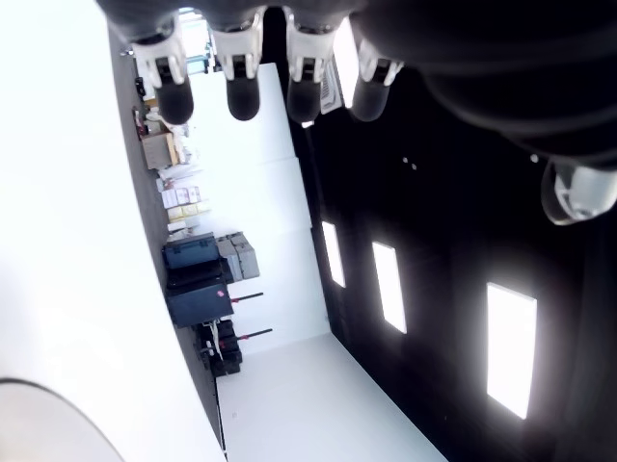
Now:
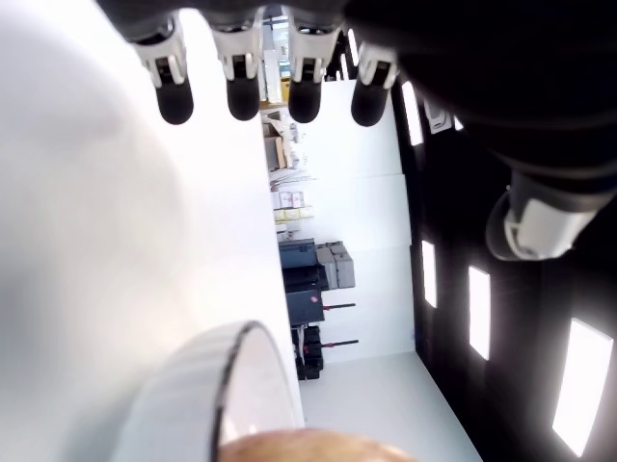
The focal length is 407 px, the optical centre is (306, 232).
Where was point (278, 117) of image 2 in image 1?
hidden
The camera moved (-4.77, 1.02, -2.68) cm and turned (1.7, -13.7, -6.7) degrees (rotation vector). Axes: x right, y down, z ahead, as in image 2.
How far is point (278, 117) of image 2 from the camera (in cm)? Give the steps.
Same point in image 1: hidden, so can't triangulate
Depth ≈ 597.5 cm
